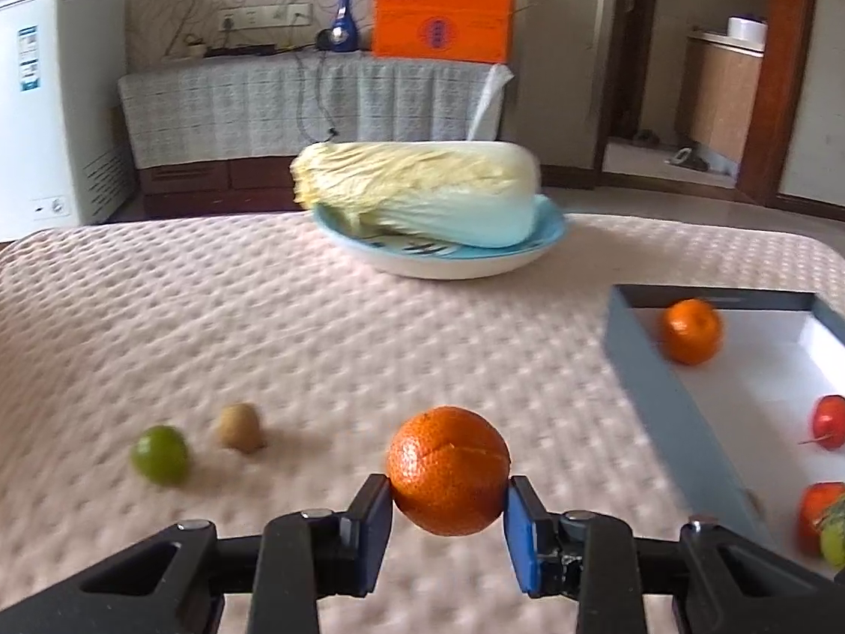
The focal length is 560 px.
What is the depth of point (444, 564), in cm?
20.9
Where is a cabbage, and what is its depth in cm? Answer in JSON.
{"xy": [419, 199], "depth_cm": 40.5}
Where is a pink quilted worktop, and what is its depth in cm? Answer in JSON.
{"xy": [225, 337], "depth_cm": 32.6}
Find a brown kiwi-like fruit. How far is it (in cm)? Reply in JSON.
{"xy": [239, 427], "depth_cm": 24.2}
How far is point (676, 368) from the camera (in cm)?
32.1
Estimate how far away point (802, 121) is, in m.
2.105
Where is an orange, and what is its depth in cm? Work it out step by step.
Position in the image: (448, 469)
Endpoints: (432, 534), (461, 407)
Apparent size = sqrt((461 - 432)^2 + (534 - 407)^2) = 130 px
True size ≈ 3.6 cm
Depth = focal length * true size / apparent size = 560 * 3.6 / 130 = 15.5 cm
